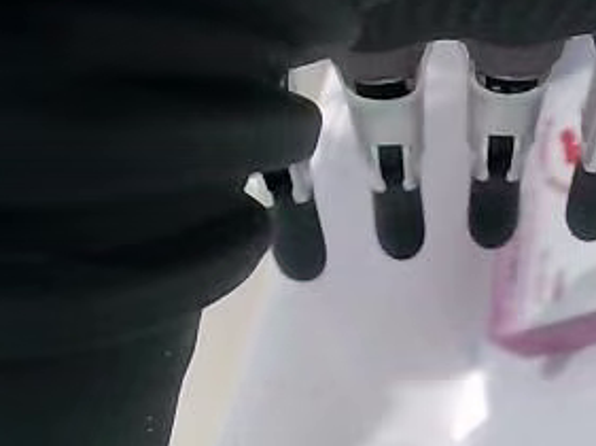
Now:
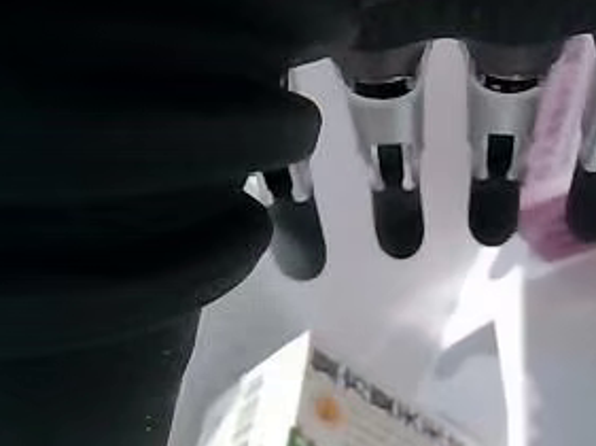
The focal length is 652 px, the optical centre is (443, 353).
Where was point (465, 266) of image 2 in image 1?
[458, 378]
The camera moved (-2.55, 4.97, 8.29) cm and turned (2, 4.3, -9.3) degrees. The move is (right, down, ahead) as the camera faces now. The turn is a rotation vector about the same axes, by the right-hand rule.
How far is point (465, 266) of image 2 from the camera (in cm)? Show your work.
Match in image 1: (458, 378)
Lens distortion: small
Without the rotation = (458, 378) rotated by (-2, -4.3, 9.3) degrees = (403, 399)
Parallax in y = 399 - 266 = 133 px
Pixels from centre = 399 - 353 = 46 px
Depth = (focal length · move down - pixels from centre · move ahead) / parallax = (652 · 4.97 - 46 · 8.29) / 133 = (3240.44 - 381.34) / 133 = 2859.1 / 133 = 21.5 cm
